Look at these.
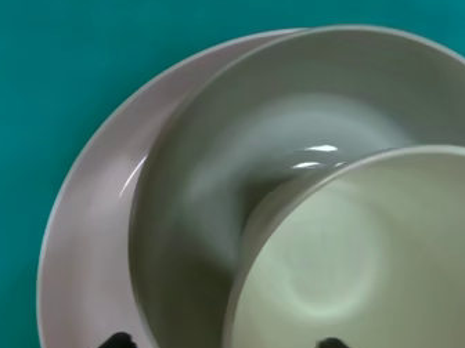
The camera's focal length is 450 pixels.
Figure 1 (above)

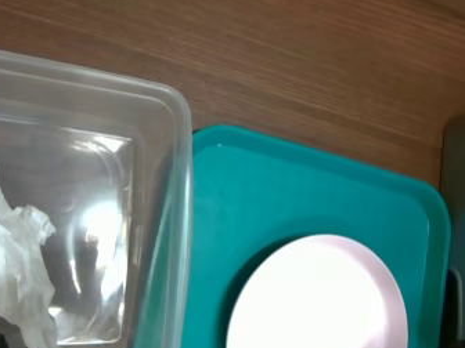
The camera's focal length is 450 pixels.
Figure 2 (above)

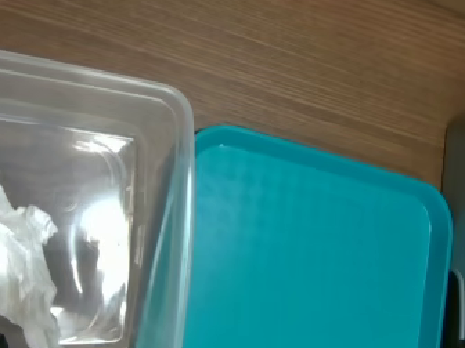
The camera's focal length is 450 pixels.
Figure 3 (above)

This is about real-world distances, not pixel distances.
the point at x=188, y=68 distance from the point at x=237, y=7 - 7.7 centimetres
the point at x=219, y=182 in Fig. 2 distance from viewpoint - 38.3 centimetres
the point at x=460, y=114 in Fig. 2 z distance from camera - 51.2 centimetres
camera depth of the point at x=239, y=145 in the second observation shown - 39.2 centimetres
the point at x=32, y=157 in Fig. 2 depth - 32.8 centimetres
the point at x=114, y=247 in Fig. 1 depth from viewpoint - 16.4 centimetres
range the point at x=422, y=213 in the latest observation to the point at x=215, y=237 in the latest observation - 23.2 centimetres
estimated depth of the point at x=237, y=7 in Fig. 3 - 41.3 centimetres
